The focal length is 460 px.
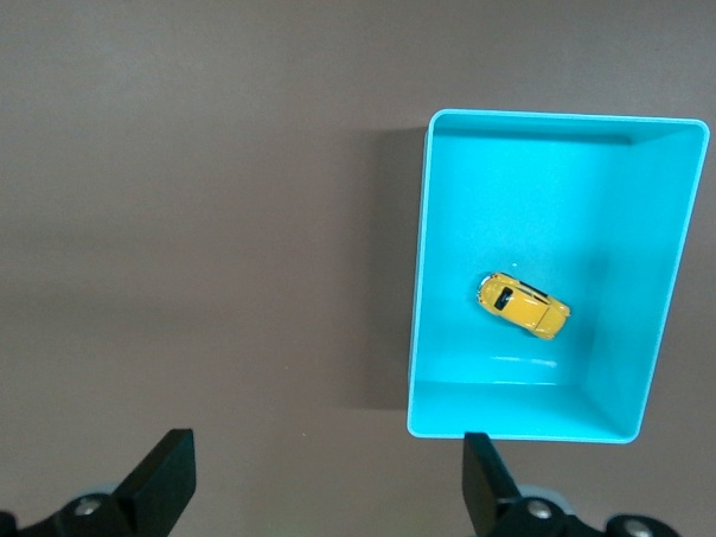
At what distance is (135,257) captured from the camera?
526 mm

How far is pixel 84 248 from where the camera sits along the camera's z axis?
0.524 meters

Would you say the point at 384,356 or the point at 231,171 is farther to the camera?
the point at 384,356

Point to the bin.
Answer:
[423,286]

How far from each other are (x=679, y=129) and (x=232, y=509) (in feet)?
2.205

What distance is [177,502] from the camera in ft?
0.444

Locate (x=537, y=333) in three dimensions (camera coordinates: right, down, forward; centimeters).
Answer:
(20.1, 7.3, 50.8)

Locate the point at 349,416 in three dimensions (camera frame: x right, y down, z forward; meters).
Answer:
(-0.011, 0.186, 0.572)

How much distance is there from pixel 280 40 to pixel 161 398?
17.31 inches

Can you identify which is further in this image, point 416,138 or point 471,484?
point 416,138

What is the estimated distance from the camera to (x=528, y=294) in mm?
495

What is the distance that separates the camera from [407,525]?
611 mm

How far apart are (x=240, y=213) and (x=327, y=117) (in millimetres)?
142

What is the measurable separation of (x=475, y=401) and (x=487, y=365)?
5.1cm

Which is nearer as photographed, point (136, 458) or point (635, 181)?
point (635, 181)

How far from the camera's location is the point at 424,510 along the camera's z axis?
1.983 ft

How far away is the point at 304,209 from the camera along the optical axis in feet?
1.669

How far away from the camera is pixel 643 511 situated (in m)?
0.599
